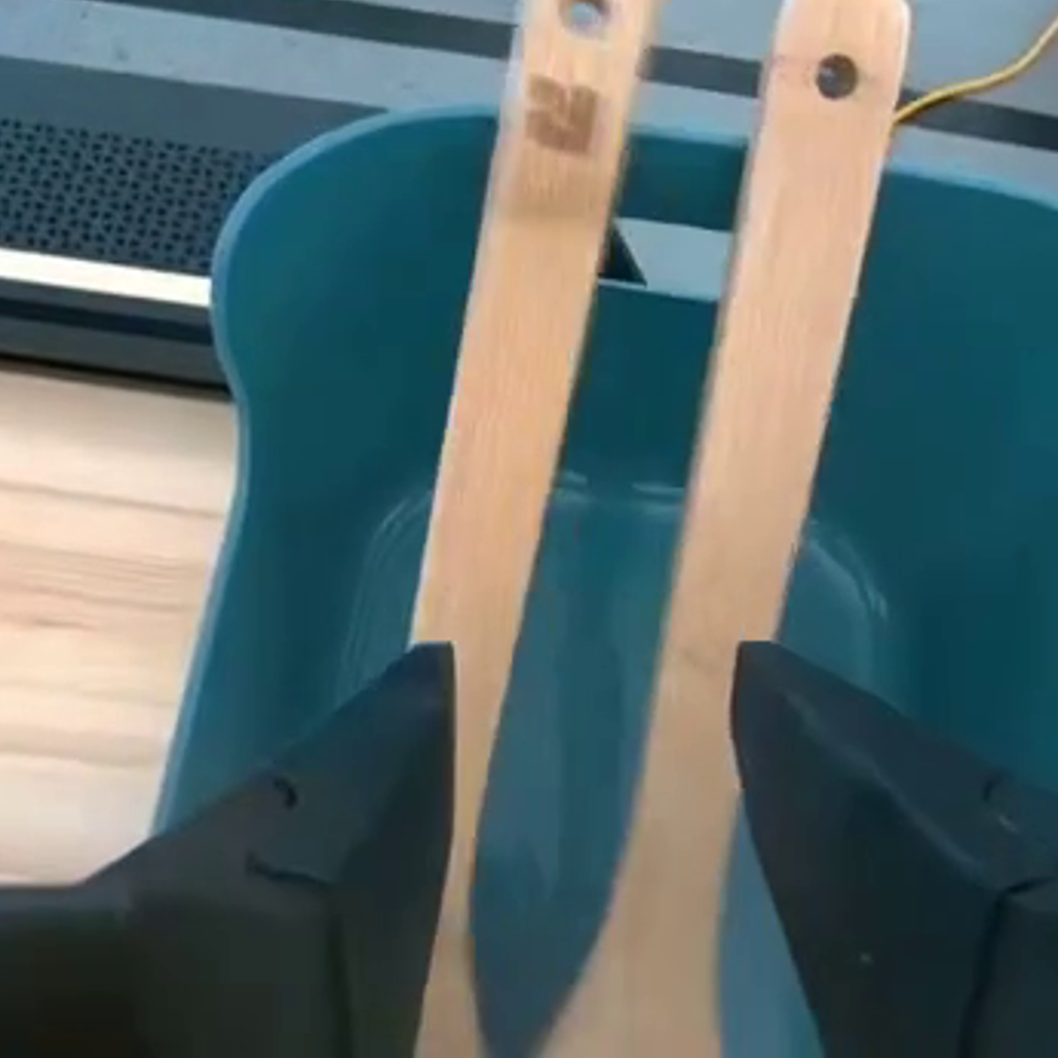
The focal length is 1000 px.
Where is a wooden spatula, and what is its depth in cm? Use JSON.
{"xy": [590, 4], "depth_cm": 14.2}
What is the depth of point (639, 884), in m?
0.180
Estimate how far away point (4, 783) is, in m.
0.244
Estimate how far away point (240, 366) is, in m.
0.185
